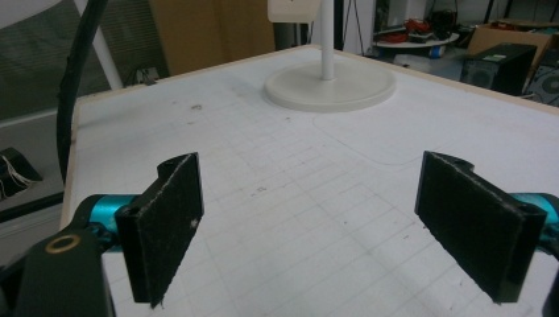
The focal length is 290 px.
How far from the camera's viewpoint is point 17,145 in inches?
74.95

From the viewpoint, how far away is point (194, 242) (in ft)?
0.729

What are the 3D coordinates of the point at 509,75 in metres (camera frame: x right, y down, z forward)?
(1.157, -0.412, 1.430)

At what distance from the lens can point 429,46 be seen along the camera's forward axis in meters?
2.585

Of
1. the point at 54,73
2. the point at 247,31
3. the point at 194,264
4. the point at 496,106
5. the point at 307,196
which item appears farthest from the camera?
the point at 54,73

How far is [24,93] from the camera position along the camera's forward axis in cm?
223.1

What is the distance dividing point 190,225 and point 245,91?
415 mm

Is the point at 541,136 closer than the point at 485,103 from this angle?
Yes

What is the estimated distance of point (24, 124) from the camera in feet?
7.256

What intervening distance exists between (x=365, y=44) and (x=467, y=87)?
2.241 meters

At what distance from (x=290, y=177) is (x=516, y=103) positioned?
1.044ft

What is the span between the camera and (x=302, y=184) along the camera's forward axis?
0.880 feet

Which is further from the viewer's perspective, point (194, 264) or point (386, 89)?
point (386, 89)

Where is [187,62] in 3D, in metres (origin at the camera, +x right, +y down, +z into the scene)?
(-0.595, -0.618, 1.856)

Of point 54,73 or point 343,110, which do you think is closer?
point 343,110

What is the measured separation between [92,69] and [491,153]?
9.237 ft

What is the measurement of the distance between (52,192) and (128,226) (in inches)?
67.07

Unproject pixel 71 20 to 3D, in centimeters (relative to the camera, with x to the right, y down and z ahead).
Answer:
(-162.5, -107.4, 222.4)

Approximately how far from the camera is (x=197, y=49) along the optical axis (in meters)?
1.813

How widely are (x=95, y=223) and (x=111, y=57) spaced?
8.568 ft

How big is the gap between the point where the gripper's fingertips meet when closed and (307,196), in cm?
14.6

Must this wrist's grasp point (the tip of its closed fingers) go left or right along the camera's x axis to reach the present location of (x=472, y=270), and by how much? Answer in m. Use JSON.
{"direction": "right", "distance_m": 0.043}

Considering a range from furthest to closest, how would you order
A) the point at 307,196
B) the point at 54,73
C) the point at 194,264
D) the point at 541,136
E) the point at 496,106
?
the point at 54,73
the point at 496,106
the point at 541,136
the point at 307,196
the point at 194,264

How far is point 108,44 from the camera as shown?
2227 millimetres

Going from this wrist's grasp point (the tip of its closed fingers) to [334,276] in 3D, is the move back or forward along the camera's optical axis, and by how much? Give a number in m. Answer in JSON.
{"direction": "forward", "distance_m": 0.075}

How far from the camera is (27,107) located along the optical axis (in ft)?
7.478

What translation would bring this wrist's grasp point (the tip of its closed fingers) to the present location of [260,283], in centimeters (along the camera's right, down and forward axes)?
(-2.1, 7.6, 7.6)
